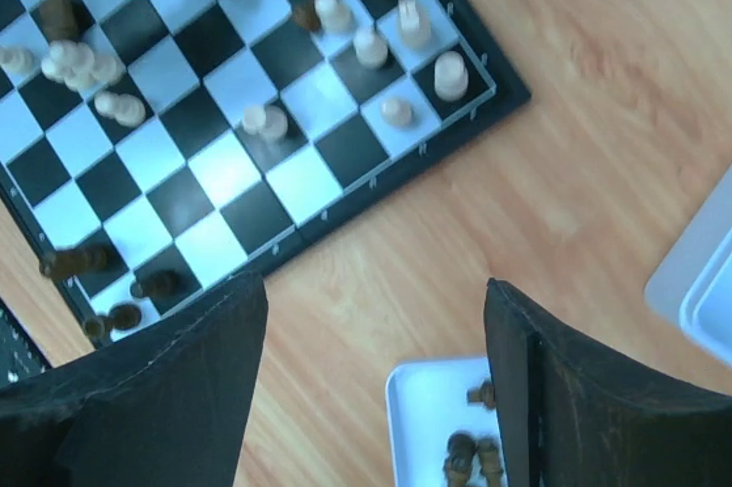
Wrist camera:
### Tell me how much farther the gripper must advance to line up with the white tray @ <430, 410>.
approximately 3.9 cm

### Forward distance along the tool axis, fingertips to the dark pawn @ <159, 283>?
approximately 8.6 cm

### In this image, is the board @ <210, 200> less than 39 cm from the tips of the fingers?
yes

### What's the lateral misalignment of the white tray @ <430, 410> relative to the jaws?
right 2.6 cm

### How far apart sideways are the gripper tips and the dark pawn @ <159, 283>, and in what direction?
left 12.2 cm

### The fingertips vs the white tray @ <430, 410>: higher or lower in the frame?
higher

